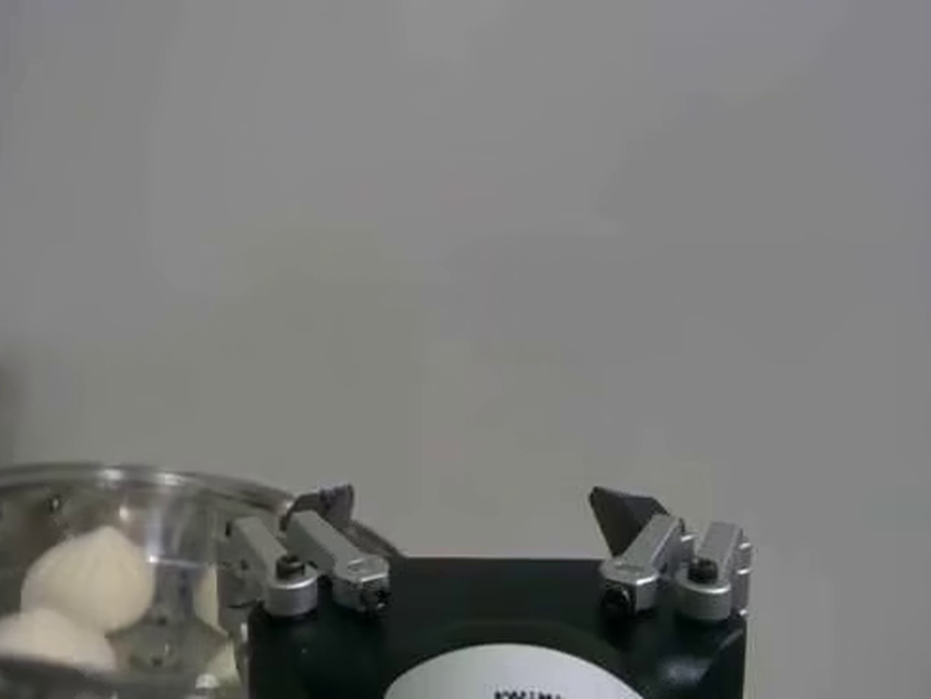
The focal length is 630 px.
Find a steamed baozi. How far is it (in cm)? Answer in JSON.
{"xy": [90, 578], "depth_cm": 38.1}
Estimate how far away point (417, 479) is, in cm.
64.0
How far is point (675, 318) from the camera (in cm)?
55.1
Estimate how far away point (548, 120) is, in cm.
62.5
